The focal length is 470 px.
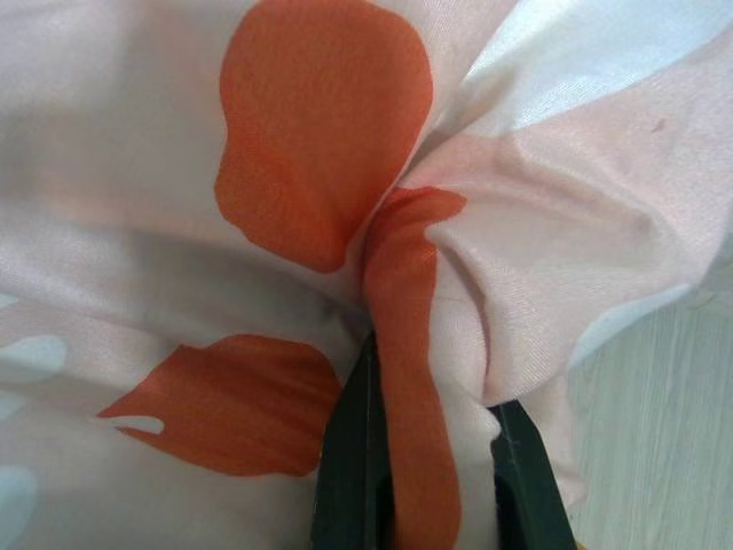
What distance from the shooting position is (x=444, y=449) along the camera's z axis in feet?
0.198

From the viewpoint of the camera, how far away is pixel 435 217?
7.2 centimetres

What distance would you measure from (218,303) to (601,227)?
0.070 meters

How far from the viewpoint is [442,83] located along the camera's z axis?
75 mm

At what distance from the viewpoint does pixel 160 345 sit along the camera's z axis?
92mm

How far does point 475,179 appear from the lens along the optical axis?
0.256 ft

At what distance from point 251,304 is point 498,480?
0.176 feet

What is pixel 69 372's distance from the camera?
0.090m

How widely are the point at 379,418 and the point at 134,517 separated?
5.4 centimetres

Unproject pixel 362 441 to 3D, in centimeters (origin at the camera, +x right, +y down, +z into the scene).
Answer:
(-0.1, 2.4, 6.5)

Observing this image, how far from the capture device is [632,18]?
0.250 ft

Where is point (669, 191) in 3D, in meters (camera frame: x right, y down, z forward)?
(0.052, -0.014, 0.080)

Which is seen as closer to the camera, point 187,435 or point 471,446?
point 471,446

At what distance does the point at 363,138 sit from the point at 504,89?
26mm

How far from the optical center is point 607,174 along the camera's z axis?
79 mm

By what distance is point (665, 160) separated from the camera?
8.1 cm

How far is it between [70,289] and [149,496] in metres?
0.042

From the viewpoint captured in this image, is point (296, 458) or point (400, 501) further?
point (296, 458)

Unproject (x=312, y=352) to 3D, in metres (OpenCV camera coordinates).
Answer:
(-0.011, 0.017, 0.094)

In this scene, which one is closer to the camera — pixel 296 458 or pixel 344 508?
pixel 344 508

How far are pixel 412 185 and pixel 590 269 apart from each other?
0.102 feet
